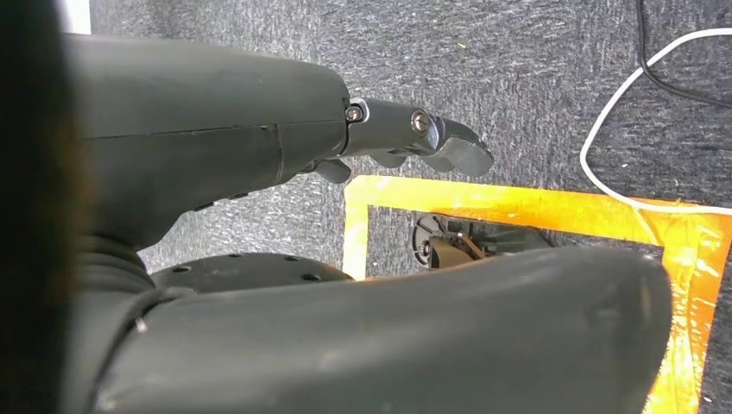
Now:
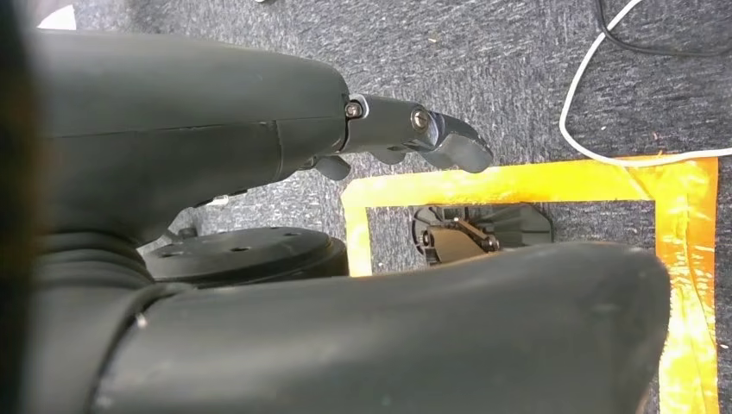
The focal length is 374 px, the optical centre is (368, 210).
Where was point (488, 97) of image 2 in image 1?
[510, 114]
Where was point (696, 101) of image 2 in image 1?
[725, 154]
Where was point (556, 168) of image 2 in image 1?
[568, 198]
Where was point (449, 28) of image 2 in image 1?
[481, 36]
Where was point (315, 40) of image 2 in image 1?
[339, 24]
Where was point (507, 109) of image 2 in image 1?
[529, 129]
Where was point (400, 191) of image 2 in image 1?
[404, 193]
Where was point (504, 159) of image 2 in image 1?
[517, 180]
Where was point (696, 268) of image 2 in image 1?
[693, 320]
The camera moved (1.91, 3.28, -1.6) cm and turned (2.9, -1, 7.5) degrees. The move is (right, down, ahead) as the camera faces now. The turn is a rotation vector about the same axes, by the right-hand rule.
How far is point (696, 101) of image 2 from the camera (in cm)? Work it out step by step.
Same point in image 1: (725, 154)
Lens distortion: small
Without the rotation = (725, 154) rotated by (-2.9, 1, -7.5) degrees = (725, 126)
Shift in x = 725 − 696 = 29 px
Pixels from centre = 725 − 368 = 357 px
Depth = (focal length × move right − pixels from centre × move ahead) ÷ shift = (374 × 1.91 − 357 × (-1.6)) ÷ 29 = (714.34 − (-571.2)) ÷ 29 = 1285.54 ÷ 29 = 44.3 cm
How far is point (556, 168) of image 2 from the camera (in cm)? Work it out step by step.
Same point in image 1: (568, 198)
Lens distortion: small
Without the rotation = (568, 198) rotated by (-2.9, 1, -7.5) degrees = (574, 190)
Shift in y = 190 − 168 = 22 px
Pixels from centre = 190 − 210 = -20 px
Depth = (focal length × move down − pixels from centre × move ahead) ÷ shift = (374 × 3.28 − (-20) × (-1.6)) ÷ 22 = (1226.72 − 32) ÷ 22 = 1194.72 ÷ 22 = 54.3 cm
